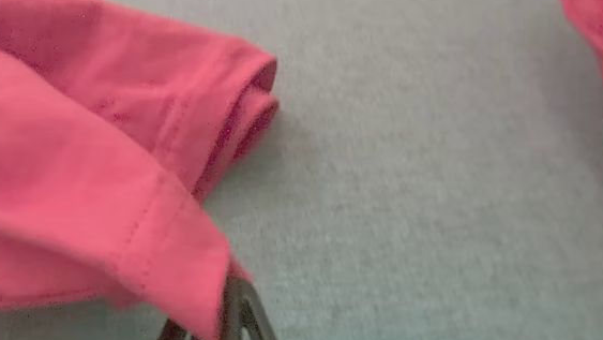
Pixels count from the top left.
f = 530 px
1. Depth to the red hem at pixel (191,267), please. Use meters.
0.097 meters
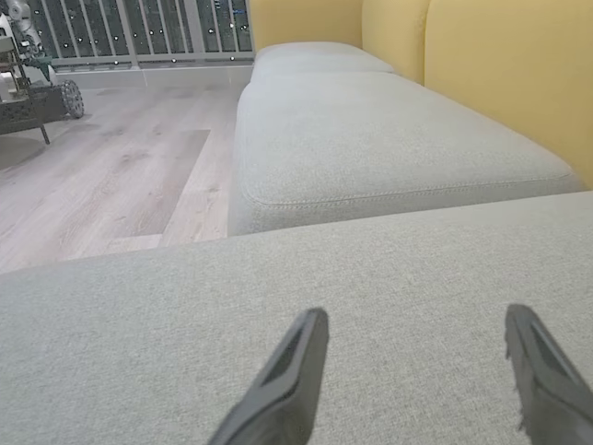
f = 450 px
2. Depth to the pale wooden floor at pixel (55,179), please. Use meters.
1.908 meters
